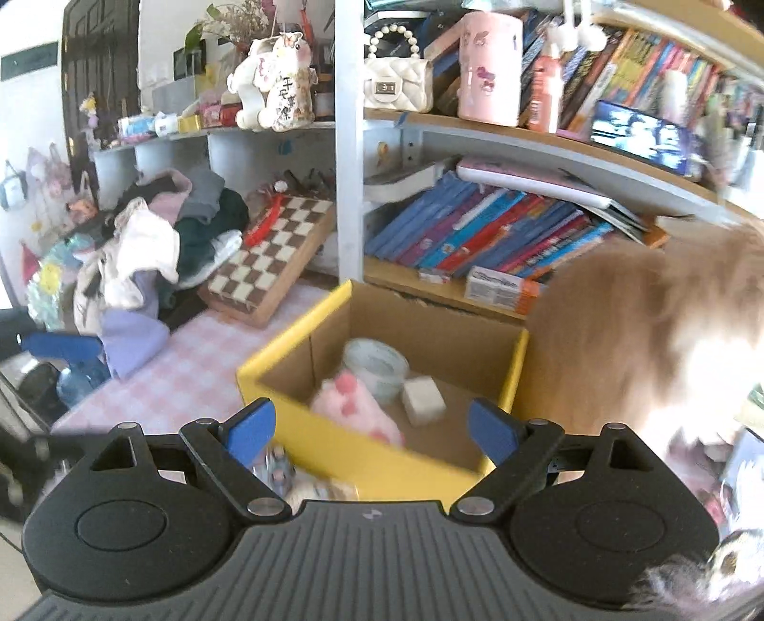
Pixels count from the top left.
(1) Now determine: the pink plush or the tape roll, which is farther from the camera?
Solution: tape roll
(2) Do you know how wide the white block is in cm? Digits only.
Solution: 4.8
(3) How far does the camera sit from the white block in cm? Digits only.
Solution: 41.3
